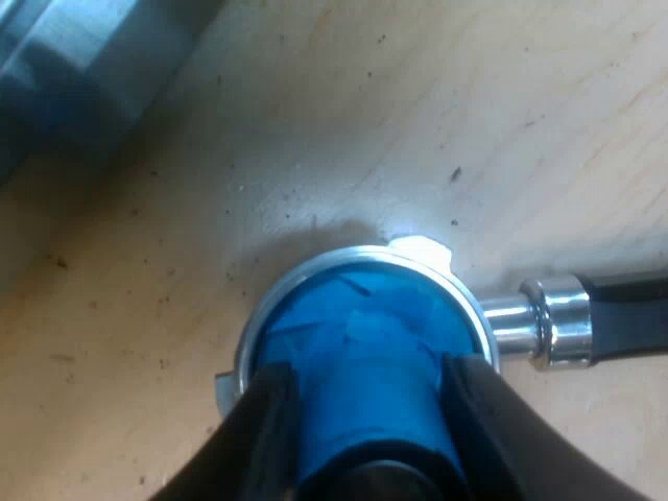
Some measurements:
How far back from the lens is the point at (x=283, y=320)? 12.9 cm
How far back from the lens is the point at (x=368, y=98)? 16.7 cm
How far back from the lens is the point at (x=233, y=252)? 16.6 cm
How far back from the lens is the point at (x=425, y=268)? 13.6 cm
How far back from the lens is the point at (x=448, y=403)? 9.9 cm
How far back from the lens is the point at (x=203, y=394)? 16.9 cm
